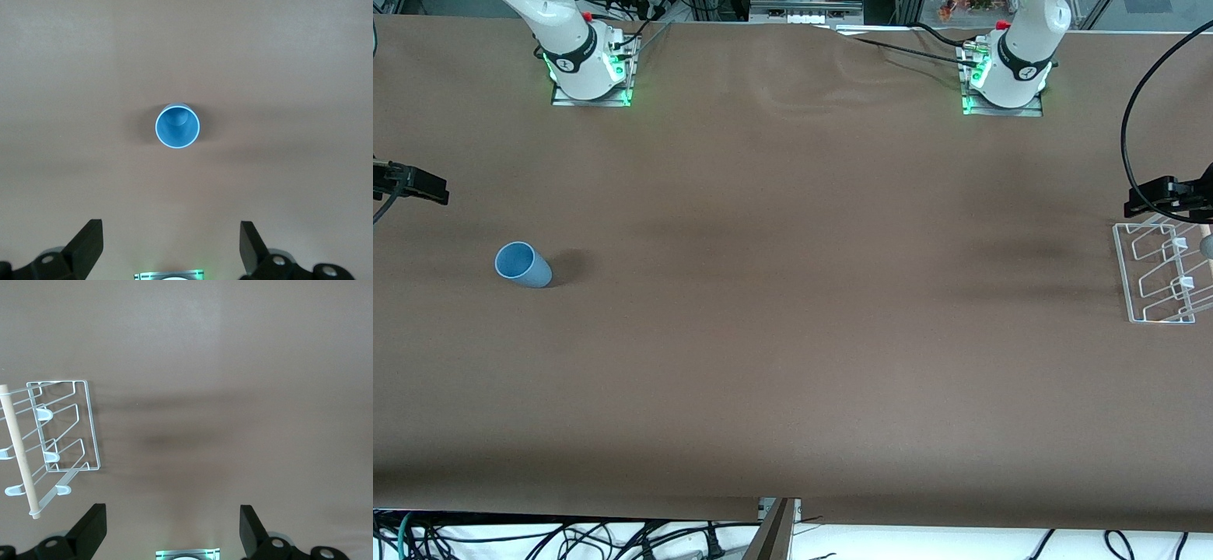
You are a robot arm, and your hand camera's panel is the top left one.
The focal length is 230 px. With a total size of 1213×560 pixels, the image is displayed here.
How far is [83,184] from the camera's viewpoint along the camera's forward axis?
55.7 cm

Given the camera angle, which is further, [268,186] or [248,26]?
[268,186]

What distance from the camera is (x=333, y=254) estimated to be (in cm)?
66.6

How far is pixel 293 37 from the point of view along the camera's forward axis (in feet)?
1.558

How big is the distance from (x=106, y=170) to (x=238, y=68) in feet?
1.229

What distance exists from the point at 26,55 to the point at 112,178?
30.9cm

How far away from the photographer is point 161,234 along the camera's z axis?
61.3cm

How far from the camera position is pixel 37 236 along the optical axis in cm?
59.7

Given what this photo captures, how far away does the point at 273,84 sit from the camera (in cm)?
50.3

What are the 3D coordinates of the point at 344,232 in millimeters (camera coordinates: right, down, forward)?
(443, 261, 643)

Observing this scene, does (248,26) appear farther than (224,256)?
No

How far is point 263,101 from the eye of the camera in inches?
20.23

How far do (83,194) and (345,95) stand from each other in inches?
25.68

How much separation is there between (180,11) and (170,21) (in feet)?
0.087

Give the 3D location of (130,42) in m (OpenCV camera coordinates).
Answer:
(-0.111, -0.193, 0.464)

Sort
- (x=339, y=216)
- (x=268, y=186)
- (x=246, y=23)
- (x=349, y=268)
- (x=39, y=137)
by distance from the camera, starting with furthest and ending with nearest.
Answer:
(x=349, y=268)
(x=339, y=216)
(x=268, y=186)
(x=39, y=137)
(x=246, y=23)

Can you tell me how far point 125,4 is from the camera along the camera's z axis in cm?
44.2

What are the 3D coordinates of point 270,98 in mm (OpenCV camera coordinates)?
(185, -91, 513)

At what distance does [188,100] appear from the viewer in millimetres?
506

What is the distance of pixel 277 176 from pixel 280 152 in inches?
2.53

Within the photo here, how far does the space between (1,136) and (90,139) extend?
0.628 feet

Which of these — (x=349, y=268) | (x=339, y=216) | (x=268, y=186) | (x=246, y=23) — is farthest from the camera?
(x=349, y=268)

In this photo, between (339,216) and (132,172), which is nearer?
(132,172)
